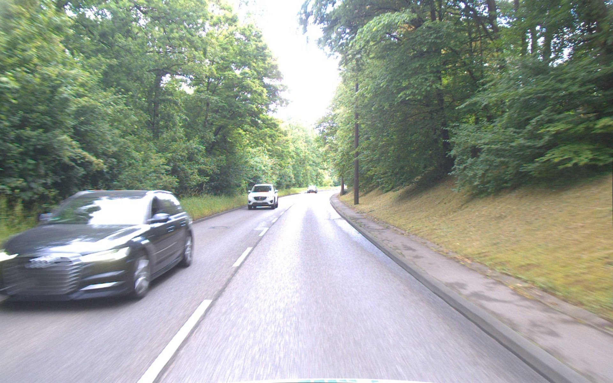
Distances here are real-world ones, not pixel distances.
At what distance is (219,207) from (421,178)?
40.3ft

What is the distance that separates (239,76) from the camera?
3355 cm

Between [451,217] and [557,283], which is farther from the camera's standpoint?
[451,217]

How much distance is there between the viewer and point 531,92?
13132 millimetres

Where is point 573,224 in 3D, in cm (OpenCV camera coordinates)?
(486, 63, 957)

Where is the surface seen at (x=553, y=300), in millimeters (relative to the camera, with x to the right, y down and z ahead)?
(3038, 1336, 6463)

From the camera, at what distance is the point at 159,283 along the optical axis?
7926mm

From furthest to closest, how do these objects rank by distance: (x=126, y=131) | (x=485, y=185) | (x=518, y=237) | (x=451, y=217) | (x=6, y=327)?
(x=126, y=131), (x=485, y=185), (x=451, y=217), (x=518, y=237), (x=6, y=327)

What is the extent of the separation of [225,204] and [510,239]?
73.4 feet

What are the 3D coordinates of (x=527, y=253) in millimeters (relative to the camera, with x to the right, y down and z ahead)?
(3796, 1085, 9053)

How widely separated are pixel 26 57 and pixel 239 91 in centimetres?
2886

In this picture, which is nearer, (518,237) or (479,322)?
(479,322)

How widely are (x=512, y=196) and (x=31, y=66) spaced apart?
41.6 ft

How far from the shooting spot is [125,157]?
17.1 metres

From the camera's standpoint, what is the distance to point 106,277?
275 inches

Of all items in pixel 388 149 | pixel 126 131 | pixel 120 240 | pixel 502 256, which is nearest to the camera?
pixel 120 240

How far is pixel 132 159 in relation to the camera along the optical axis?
1926 centimetres

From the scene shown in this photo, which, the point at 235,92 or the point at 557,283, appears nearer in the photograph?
the point at 557,283

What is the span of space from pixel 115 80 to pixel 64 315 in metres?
18.2

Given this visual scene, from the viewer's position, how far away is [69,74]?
12466 mm

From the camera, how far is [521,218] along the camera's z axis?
39.8 feet

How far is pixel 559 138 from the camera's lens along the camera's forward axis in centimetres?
1289

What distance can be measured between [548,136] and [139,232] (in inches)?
391
